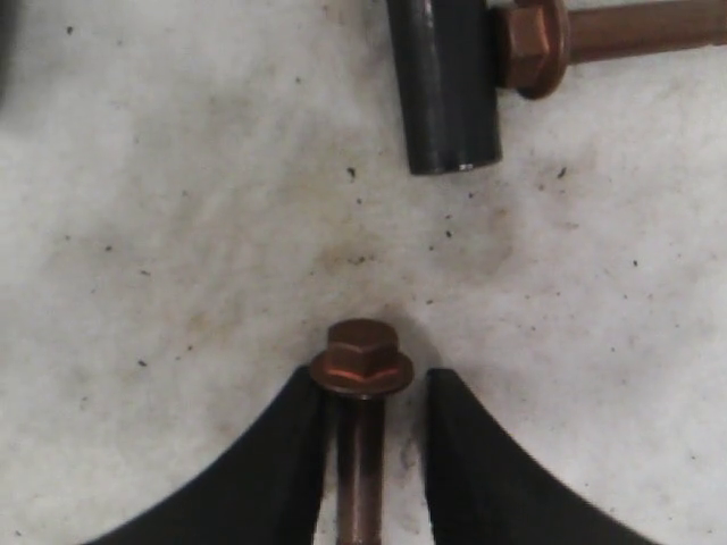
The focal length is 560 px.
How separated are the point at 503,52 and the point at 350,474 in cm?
8.4

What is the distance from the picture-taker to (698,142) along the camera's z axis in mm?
120

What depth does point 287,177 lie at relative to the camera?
0.358ft

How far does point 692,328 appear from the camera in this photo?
0.422ft

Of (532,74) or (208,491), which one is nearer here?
(208,491)

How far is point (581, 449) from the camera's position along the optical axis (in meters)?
0.131

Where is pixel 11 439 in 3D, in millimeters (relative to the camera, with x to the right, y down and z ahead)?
(-70, 38, 112)

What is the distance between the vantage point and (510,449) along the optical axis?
0.084 metres

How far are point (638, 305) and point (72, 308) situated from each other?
4.65 inches

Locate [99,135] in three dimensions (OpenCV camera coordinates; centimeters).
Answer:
(-4.8, -2.0, 10.3)

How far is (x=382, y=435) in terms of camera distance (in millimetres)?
112

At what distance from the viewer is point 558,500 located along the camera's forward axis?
0.070m

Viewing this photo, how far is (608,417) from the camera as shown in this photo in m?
0.130

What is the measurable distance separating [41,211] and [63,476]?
0.054 metres

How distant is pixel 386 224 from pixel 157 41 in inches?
2.13

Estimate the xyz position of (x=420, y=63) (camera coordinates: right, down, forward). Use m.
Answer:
(0.010, -0.032, 0.096)

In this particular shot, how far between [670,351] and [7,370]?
140 millimetres

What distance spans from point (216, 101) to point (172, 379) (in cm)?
5.6

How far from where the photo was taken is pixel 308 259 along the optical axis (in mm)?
113

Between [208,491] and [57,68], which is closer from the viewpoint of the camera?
[208,491]

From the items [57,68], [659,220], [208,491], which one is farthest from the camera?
[659,220]

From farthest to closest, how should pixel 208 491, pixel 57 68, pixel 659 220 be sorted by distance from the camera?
pixel 659 220 > pixel 57 68 > pixel 208 491
